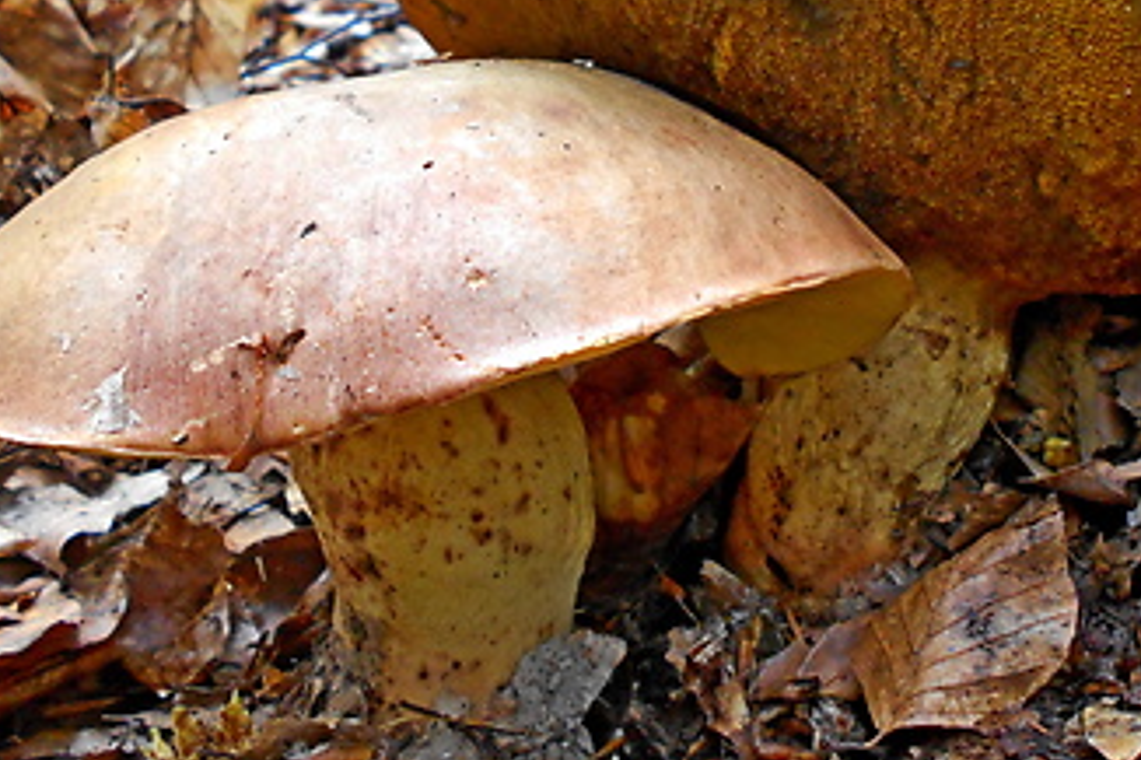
The estimated width of the mushroom stem at (453, 537) is 4cm.
Seen from the camera, the dry brown leaf at (974, 632) lies at a depth of 22cm.
The distance from the camera to the pink-tan mushroom cap at (390, 264) is 18cm.
